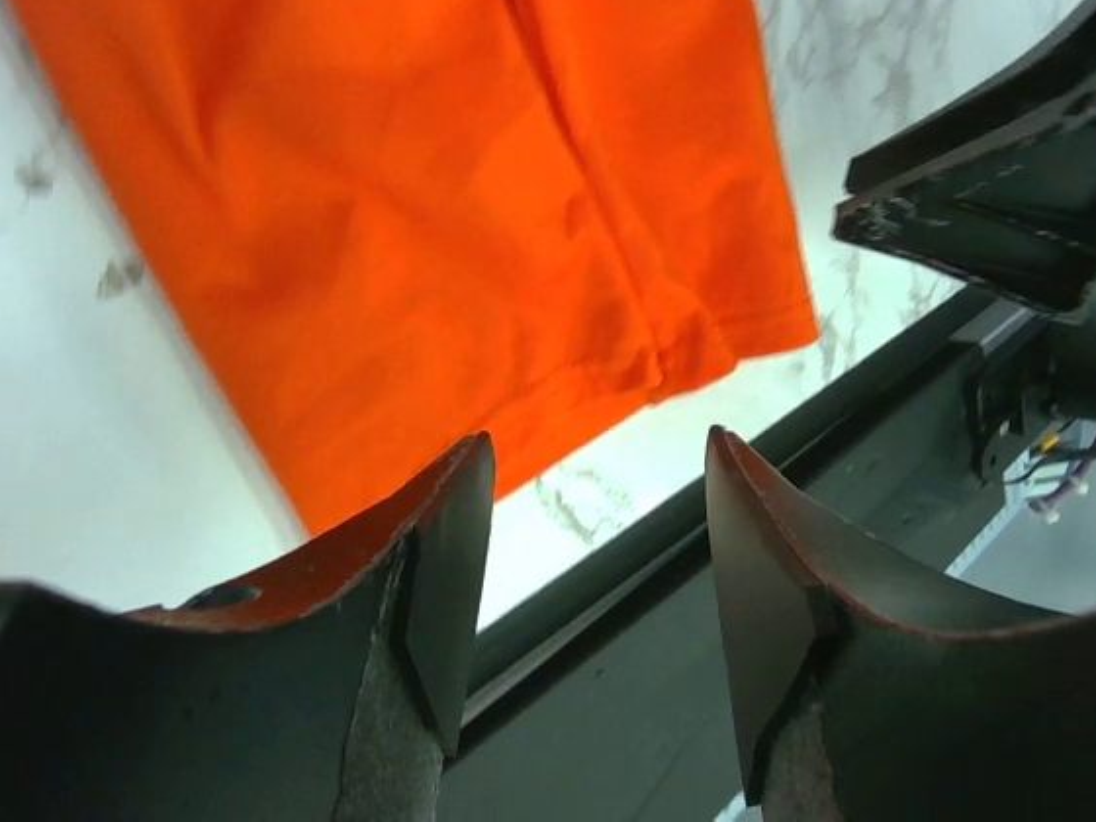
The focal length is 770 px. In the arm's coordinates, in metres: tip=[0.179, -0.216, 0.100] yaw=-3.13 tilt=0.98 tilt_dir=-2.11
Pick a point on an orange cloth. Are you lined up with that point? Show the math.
Orange cloth: at (429, 145)
Where the gripper would land if it went straight down: (419, 400)
Offset right in the picture ~ 0.002 m
Offset up in the picture ~ 0.069 m
Picture right, in the arm's axes = (cos(yaw), sin(yaw)) = (cos(-3.13), sin(-3.13)) = (-1.000, -0.012)
Picture up, in the arm's axes = (-sin(yaw), cos(yaw)) = (0.012, -1.000)
Move = offset right * picture right + offset up * picture up = 0.002 * (-1.000, -0.012) + 0.069 * (0.012, -1.000) = (-0.001, -0.069) m
New position = tip + move = (0.179, -0.216) + (-0.001, -0.069) = (0.178, -0.285) m
Distance to move = sqrt((-0.001)**2 + (-0.069)**2) = 0.069 m
Lined up (within 0.02 m)? 0.069 >= 0.02, so no
